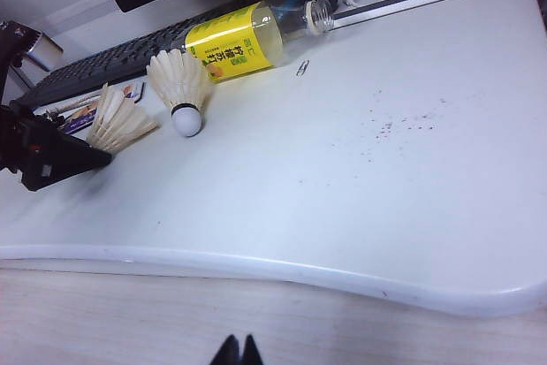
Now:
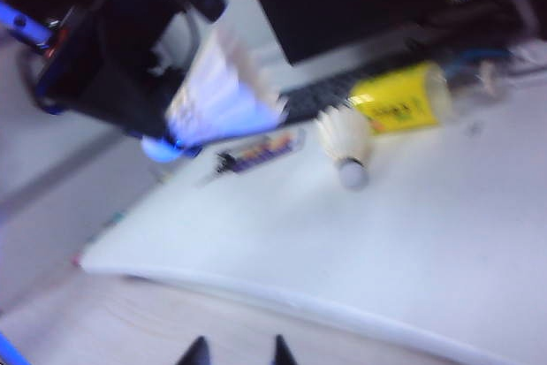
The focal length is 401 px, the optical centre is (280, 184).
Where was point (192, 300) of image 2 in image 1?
[21, 281]
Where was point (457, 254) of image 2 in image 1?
[281, 182]
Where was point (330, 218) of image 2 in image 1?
[166, 167]
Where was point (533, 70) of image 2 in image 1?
[353, 12]
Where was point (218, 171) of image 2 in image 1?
hidden
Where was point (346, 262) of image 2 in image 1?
[180, 207]
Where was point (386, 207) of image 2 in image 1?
[221, 149]
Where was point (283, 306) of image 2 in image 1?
[117, 265]
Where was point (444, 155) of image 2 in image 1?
[276, 95]
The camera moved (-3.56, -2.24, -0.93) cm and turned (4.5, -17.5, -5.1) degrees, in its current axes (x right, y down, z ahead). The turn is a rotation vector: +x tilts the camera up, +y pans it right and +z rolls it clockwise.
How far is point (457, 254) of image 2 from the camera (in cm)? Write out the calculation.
In image 1: (281, 182)
Lens distortion: small
Without the rotation = (281, 182) rotated by (-4.5, 17.5, 5.1) degrees = (406, 220)
Parallax in x = 406 − 457 = -51 px
Pixels from centre = 406 − 280 = 126 px
Depth = (focal length × move right − pixels from centre × move ahead) ÷ parallax = (401 × (-3.56) − 126 × (-0.93)) ÷ (-51) = (-1427.56 − (-117.18)) ÷ (-51) = -1310.38 ÷ (-51) = 25.7 cm
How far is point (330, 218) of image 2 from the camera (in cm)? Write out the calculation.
In image 1: (166, 167)
Lens distortion: small
Without the rotation = (166, 167) rotated by (-4.5, 17.5, 5.1) degrees = (292, 194)
Parallax in x = 292 − 330 = -38 px
Pixels from centre = 292 − 280 = 12 px
Depth = (focal length × move right − pixels from centre × move ahead) ÷ parallax = (401 × (-3.56) − 12 × (-0.93)) ÷ (-38) = (-1427.56 − (-11.16)) ÷ (-38) = -1416.4 ÷ (-38) = 37.3 cm
